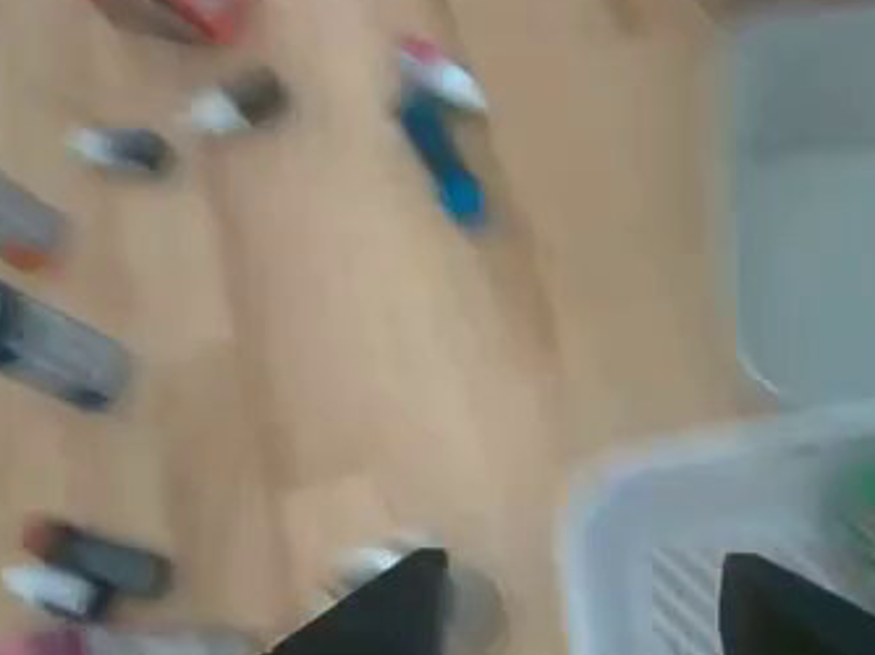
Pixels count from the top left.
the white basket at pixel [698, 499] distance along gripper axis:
16.0cm
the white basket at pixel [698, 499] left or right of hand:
Right
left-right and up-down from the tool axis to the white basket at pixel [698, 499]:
Right: 4.8cm / down: 6.2cm
